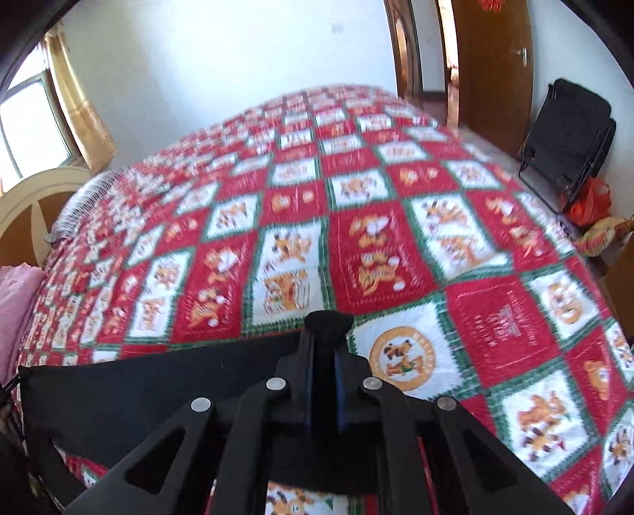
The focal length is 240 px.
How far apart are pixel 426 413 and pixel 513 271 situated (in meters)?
0.212

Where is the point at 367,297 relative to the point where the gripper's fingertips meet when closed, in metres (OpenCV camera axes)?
(0.044, -0.013, 0.091)

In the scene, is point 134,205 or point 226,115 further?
point 226,115

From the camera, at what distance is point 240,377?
0.604 feet

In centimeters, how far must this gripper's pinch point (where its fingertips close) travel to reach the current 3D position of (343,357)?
3.3

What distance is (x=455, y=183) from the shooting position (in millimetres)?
298

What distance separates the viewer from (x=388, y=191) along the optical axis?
31.1 centimetres

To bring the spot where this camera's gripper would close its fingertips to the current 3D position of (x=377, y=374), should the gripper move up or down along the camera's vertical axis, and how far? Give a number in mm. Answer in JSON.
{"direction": "down", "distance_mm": 41}

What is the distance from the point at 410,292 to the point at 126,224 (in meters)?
0.655

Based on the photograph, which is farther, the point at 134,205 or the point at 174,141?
the point at 174,141

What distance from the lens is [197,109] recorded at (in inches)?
61.00

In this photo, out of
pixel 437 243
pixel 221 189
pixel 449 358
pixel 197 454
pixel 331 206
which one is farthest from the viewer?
pixel 221 189

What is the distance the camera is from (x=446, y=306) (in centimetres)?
18.9

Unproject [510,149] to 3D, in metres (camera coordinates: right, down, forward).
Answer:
(1.599, -1.027, 1.354)

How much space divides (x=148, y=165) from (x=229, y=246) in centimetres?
98.1

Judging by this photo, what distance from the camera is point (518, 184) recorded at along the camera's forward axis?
11.63 inches

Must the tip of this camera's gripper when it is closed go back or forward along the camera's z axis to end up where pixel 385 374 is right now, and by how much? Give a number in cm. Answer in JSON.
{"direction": "forward", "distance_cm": 4.0}

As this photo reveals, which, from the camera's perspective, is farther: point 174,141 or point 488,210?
point 174,141

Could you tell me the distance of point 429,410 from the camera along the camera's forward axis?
0.066 meters

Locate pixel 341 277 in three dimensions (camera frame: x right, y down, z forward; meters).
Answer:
(0.023, 0.005, 0.243)

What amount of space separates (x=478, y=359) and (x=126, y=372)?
0.347 meters

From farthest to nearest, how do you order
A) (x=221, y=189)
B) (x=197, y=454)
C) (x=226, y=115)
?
1. (x=226, y=115)
2. (x=221, y=189)
3. (x=197, y=454)

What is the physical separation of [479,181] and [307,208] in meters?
0.271

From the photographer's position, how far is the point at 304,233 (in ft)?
0.965

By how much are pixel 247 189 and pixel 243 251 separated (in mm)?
150

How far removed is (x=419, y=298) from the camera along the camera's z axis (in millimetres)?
203

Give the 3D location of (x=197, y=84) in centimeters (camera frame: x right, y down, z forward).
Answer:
(-101.2, -156.5, 137.6)
